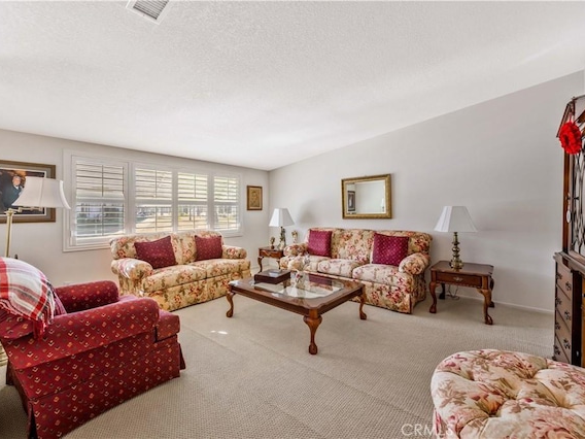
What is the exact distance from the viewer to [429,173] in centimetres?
400

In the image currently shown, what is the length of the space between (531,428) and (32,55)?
3.36 meters

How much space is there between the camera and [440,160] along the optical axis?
3.91m

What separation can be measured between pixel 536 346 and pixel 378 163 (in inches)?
117

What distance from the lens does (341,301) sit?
2.72 metres

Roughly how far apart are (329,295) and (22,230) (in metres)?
3.53

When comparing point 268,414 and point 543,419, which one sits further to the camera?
point 268,414

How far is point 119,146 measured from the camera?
391 cm

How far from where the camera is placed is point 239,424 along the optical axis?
5.33ft

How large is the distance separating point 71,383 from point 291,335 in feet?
5.67

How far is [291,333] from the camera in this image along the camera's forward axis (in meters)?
2.81

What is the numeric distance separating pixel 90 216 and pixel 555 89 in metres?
5.82

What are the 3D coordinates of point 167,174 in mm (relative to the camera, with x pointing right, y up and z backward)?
(-2025, 725, -4516)

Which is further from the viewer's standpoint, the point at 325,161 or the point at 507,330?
the point at 325,161

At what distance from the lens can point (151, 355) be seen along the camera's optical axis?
1.94 metres

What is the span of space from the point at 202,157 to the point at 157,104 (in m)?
1.96

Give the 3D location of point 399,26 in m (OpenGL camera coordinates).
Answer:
(0.77, 1.40, -2.03)

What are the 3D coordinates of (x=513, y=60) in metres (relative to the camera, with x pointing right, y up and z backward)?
(2.08, 1.50, -2.64)

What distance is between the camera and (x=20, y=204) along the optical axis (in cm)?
236

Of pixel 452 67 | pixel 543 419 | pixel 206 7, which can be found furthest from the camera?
pixel 452 67

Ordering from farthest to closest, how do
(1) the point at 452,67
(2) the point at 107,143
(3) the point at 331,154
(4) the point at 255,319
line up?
(3) the point at 331,154 > (2) the point at 107,143 > (4) the point at 255,319 > (1) the point at 452,67

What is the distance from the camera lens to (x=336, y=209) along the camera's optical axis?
5.05 m
